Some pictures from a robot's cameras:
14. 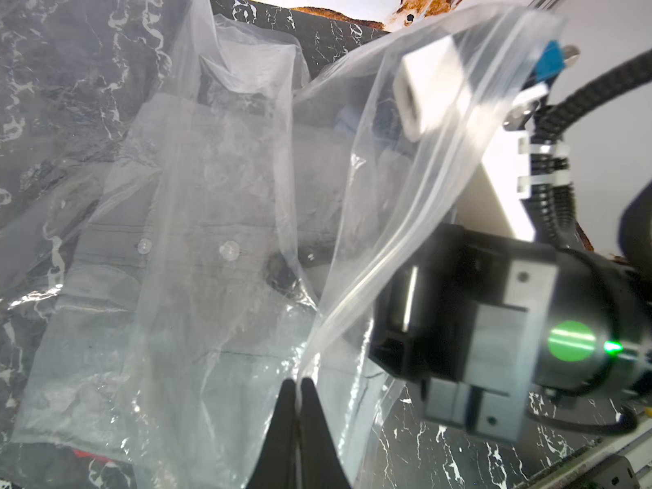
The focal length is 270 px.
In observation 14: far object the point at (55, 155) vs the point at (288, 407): The point at (55, 155).
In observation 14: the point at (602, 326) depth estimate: 11.7 centimeters.
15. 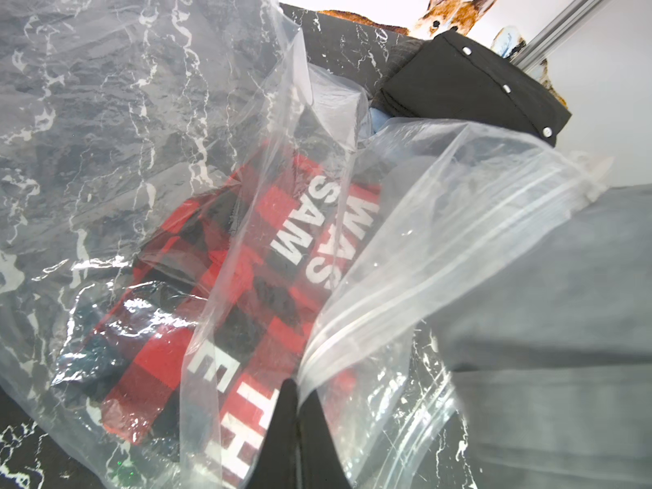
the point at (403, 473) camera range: 28.3 centimeters.
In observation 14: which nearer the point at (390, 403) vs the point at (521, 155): The point at (521, 155).
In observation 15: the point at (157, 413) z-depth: 21.7 centimeters.
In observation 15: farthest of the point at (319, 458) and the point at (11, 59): The point at (11, 59).
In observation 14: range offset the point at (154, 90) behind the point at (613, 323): 19.3 centimeters.
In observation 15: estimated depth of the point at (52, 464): 18.5 centimeters.
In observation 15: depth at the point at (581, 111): 60.4 centimeters.
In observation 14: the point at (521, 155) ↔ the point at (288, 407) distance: 13.3 centimeters.
